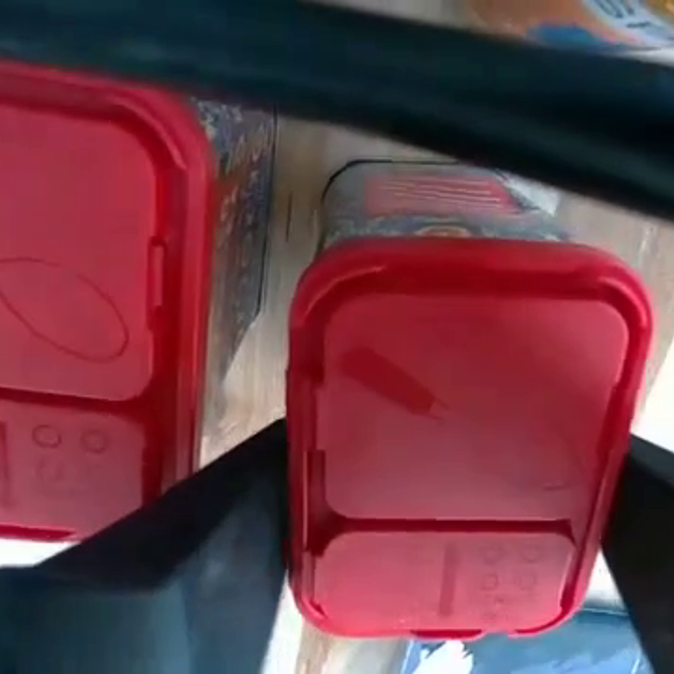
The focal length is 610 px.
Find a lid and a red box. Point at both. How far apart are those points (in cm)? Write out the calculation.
Lid: at (470, 339), depth ≈ 7.4 cm
Red box: at (12, 197), depth ≈ 6.6 cm
Difference across the image ≈ 5.4 cm
Depth difference = 7.4 − 6.6 = 0.8 cm
Straight-line distance = √(difference across the image² + depth difference²) = √(5.4² + 0.8²) = 5.5 cm
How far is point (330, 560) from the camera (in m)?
0.09
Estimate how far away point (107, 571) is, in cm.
5.6
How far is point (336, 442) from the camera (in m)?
0.08
